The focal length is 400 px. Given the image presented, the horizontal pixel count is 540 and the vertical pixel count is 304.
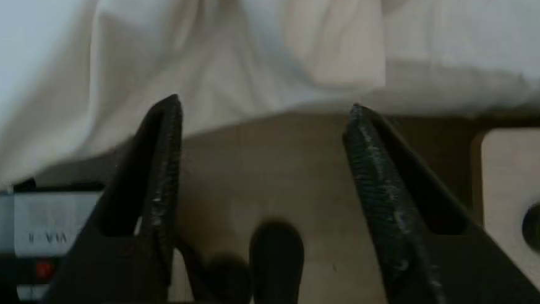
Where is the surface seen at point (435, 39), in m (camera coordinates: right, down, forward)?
(0.140, -0.096, 0.347)

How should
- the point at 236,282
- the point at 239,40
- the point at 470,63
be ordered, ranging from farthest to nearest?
the point at 236,282
the point at 470,63
the point at 239,40

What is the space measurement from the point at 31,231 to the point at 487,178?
0.636 m

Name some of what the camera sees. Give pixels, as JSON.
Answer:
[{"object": "duvet", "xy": [85, 30]}]

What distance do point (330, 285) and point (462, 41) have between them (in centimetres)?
70.7

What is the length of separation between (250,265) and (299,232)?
131 millimetres

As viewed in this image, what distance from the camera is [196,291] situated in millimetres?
667

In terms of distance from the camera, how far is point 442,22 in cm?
34.0

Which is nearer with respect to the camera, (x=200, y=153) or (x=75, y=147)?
(x=75, y=147)

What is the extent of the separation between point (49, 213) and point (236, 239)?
41.2cm

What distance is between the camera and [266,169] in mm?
891

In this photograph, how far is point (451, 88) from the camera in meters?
0.399

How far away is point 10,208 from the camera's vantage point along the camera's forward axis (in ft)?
2.006

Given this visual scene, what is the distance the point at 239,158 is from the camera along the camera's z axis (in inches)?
34.81

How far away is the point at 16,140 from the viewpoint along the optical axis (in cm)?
25.7

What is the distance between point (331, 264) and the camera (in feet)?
3.045

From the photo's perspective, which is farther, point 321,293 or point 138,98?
point 321,293

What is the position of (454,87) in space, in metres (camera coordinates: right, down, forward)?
(0.176, -0.063, 0.396)
